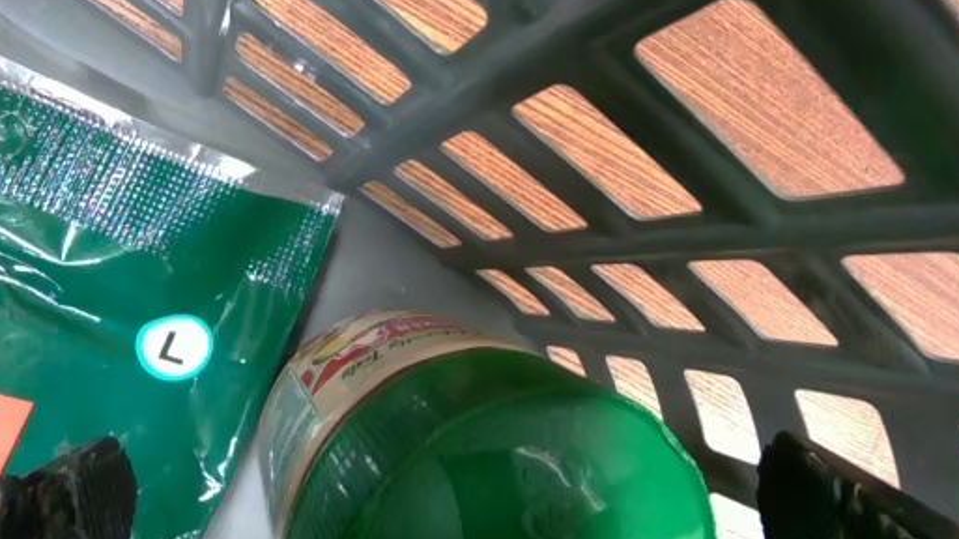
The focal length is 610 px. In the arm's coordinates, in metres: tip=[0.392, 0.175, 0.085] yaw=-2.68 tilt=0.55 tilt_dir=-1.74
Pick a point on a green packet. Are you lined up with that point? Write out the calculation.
Green packet: pixel (83, 259)
Where the gripper would land: (442, 468)
Error right in the image ≈ -0.060 m
Error up in the image ≈ 0.031 m
Image right, in the arm's axes = (cos(yaw), sin(yaw)) = (cos(-2.68), sin(-2.68)) = (-0.895, -0.445)
Image up, in the arm's axes = (-sin(yaw), cos(yaw)) = (0.445, -0.895)
Move = error right * image right + error up * image up = -0.060 * (-0.895, -0.445) + 0.031 * (0.445, -0.895) = (0.067, -0.001) m
Goal = tip + move = (0.392, 0.175) + (0.067, -0.001) = (0.459, 0.174) m
Length of the move = sqrt(0.067^2 + (-0.001)^2) = 0.067 m
Lined up (within 0.02 m)? 0.067 >= 0.02, so no
